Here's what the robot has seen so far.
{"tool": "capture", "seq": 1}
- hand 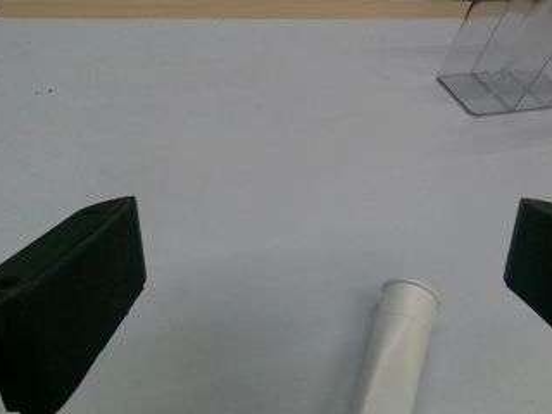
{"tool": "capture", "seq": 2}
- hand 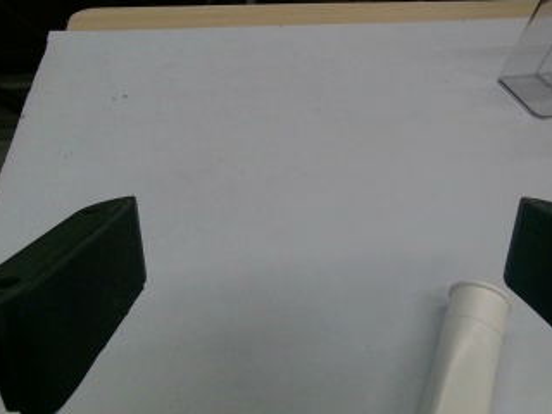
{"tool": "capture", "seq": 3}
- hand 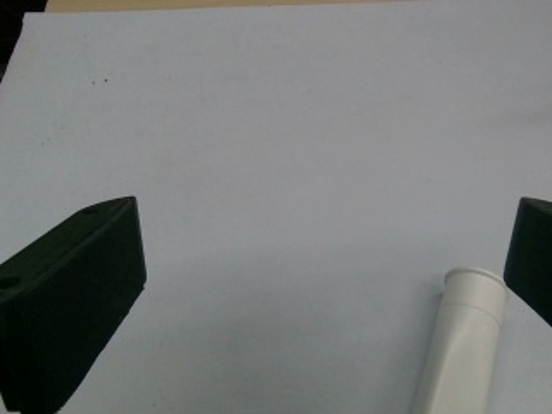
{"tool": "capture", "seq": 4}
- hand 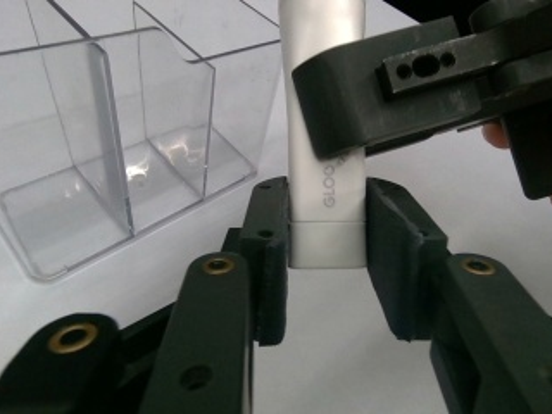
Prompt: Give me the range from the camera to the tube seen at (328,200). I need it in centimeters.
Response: 9.4 cm

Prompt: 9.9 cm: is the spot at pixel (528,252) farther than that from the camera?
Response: yep

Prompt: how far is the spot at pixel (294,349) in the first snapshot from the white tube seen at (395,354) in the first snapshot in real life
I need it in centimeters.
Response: 4.5 cm

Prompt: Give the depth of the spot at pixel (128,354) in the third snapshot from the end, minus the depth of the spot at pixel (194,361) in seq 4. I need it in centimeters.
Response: 11.3 cm

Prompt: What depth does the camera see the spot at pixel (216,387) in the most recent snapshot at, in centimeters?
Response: 4.7 cm

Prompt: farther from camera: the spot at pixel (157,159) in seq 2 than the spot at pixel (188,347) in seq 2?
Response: yep

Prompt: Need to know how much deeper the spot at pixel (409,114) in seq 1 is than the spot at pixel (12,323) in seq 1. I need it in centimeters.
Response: 23.1 cm

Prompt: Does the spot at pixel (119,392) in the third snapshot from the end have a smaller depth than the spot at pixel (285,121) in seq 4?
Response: yep

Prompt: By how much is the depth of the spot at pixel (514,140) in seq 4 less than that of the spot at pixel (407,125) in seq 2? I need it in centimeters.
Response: 13.6 cm

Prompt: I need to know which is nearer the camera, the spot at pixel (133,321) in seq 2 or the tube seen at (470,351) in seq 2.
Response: the tube seen at (470,351) in seq 2

